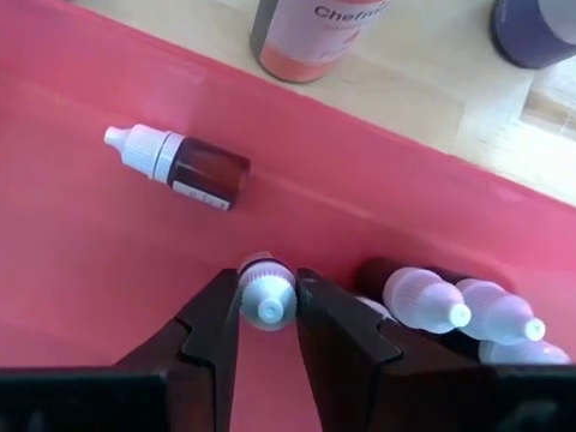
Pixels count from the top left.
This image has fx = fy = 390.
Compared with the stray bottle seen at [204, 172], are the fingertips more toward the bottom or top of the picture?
bottom

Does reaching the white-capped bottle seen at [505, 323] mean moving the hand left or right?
right

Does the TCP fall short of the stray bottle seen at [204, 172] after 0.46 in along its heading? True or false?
true

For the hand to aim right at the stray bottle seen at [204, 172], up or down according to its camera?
up

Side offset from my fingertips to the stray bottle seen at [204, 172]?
left by 0.8 in

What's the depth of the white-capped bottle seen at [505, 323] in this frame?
4.2 in

